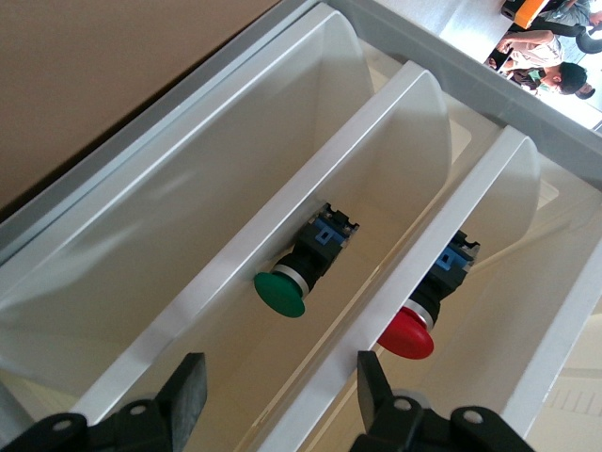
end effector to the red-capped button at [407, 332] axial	2.9 cm
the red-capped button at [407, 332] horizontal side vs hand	Right
